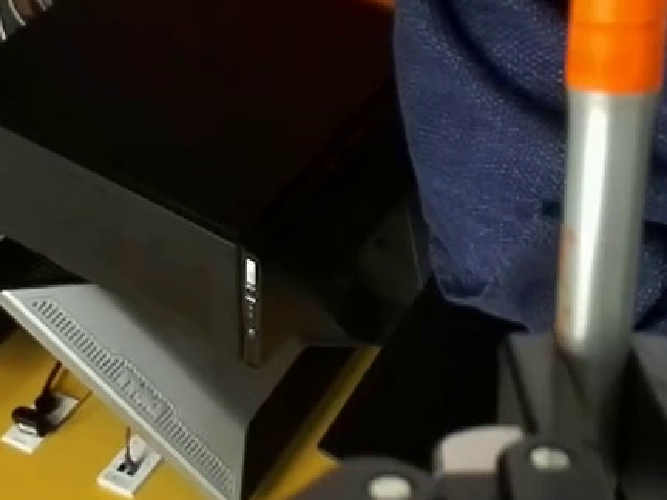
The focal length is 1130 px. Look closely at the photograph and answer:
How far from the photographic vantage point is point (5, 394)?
6.717ft

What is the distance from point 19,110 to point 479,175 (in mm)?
862

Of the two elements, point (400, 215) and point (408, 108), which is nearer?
point (408, 108)

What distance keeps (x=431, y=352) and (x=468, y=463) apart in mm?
1223

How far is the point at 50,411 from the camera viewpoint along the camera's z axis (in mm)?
1992

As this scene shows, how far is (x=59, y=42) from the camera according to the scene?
1410 mm

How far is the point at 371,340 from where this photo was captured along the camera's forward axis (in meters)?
1.768

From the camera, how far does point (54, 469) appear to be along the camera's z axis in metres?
1.908

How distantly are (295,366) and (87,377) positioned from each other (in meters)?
0.324

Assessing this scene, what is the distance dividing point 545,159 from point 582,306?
429 millimetres

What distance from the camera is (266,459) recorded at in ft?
5.677

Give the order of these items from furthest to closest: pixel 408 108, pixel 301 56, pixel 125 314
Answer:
pixel 125 314, pixel 301 56, pixel 408 108

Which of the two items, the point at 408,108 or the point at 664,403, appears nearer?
the point at 664,403

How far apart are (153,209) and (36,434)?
83.3cm

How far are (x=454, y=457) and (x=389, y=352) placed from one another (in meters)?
1.219

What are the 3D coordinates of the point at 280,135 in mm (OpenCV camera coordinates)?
(-61, -133, 1323)

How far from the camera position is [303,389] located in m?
1.773

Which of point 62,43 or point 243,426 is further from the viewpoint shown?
point 243,426

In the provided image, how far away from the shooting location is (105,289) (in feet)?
4.850

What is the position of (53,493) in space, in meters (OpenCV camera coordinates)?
(-0.460, 0.402, 1.880)

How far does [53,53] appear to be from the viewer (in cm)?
139.8

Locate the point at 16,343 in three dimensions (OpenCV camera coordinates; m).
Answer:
(-0.586, 0.174, 2.124)

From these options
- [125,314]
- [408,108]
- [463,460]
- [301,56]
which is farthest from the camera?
[125,314]
